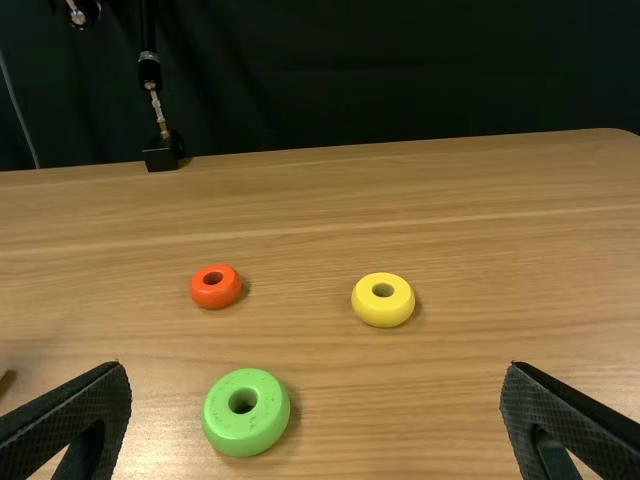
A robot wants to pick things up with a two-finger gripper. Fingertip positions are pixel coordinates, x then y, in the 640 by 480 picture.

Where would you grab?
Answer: [[180, 304], [253, 282]]

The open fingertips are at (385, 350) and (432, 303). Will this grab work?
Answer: No

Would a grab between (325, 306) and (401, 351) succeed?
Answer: No

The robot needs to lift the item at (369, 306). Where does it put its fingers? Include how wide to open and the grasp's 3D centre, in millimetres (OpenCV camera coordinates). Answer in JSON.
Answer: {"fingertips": [[339, 304], [428, 309]], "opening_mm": 70, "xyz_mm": [55, 52, 309]}

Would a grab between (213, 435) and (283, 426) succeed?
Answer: No

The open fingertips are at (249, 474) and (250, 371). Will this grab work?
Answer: Yes

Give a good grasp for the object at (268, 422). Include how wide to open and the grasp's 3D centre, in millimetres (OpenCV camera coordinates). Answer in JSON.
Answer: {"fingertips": [[188, 442], [303, 394]], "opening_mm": 74, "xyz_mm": [-40, 110, 240]}

